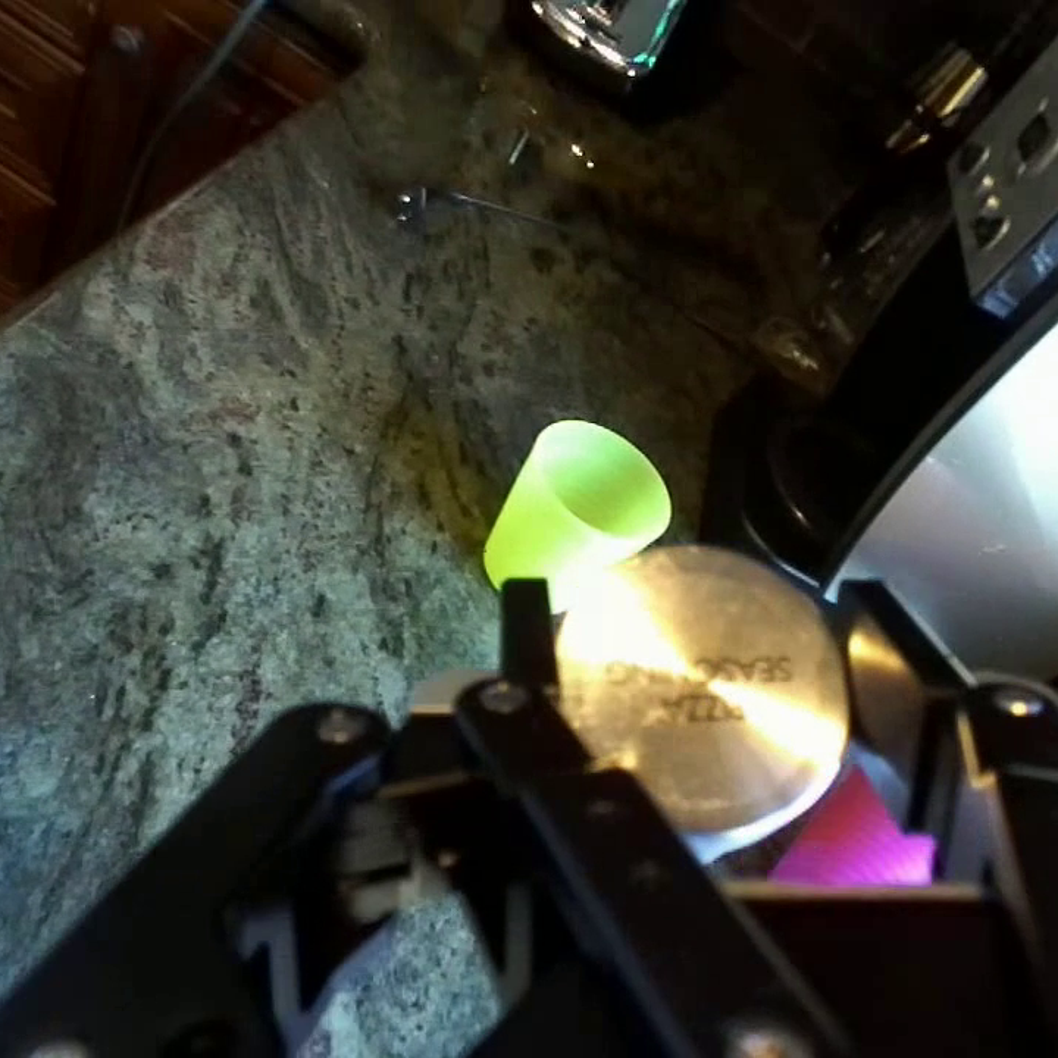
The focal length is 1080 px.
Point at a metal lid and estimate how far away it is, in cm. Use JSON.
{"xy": [697, 644], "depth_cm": 15.5}
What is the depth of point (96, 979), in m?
0.083
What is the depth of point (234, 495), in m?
0.528
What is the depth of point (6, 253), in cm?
124.5
